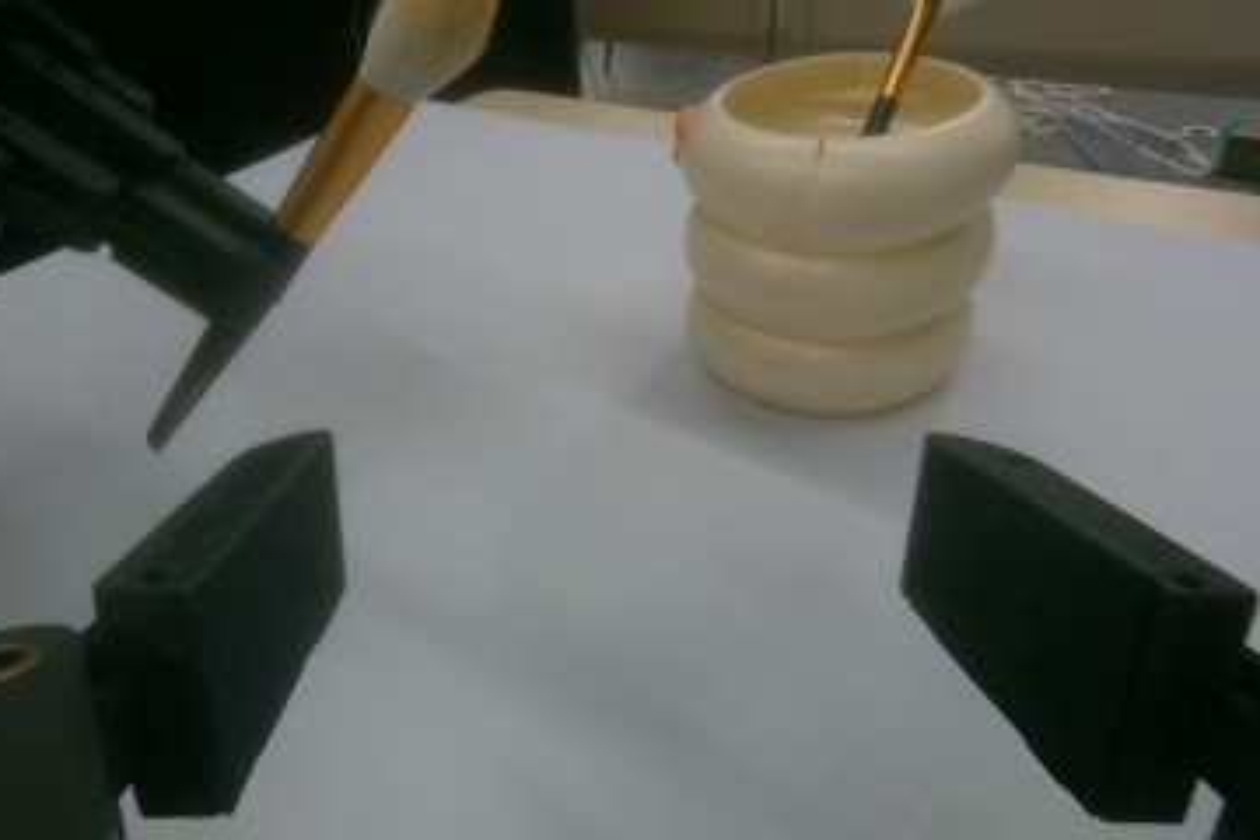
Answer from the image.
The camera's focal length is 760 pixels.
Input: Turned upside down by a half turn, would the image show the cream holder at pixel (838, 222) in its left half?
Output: Yes
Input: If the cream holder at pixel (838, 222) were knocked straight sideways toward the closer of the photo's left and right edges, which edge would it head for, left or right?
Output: Right
